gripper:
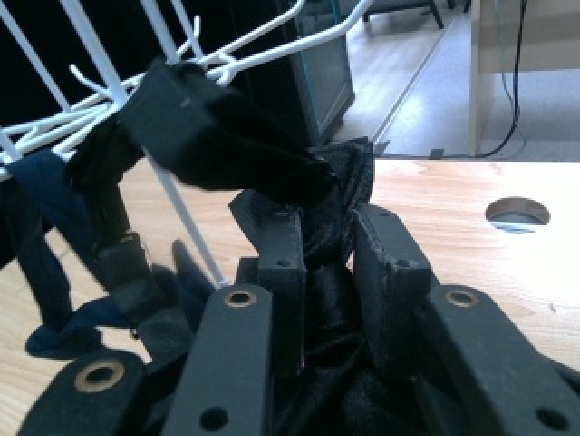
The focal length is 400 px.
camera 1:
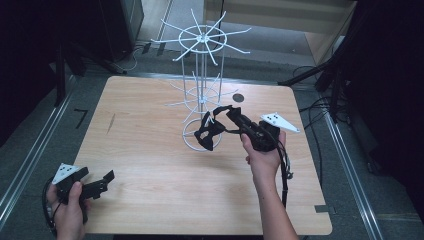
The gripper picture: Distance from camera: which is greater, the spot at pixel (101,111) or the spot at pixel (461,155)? Probably the spot at pixel (461,155).
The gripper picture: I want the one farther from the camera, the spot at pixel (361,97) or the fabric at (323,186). I'd go with the spot at pixel (361,97).
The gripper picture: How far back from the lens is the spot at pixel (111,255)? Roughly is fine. It's 12 cm away.
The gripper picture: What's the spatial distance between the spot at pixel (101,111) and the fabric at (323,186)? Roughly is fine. Estimated: 11 cm.
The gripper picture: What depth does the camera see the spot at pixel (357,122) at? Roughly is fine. Maybe 196 cm.
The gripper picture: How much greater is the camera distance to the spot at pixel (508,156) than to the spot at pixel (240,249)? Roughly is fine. Close to 102 cm.
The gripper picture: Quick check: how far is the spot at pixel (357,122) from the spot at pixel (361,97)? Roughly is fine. Straight line: 31 cm.
